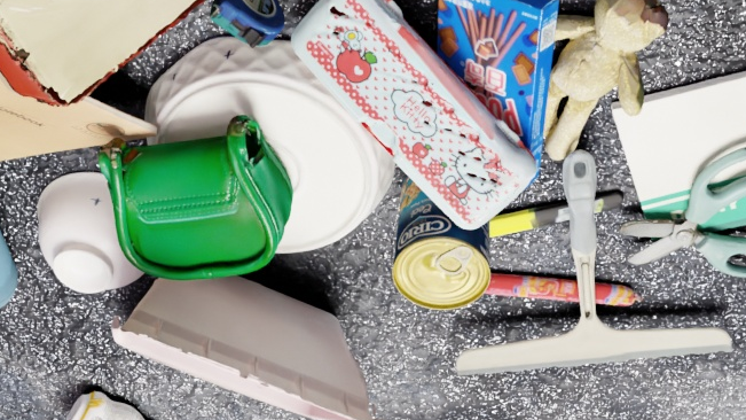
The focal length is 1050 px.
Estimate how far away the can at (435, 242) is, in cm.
84.3
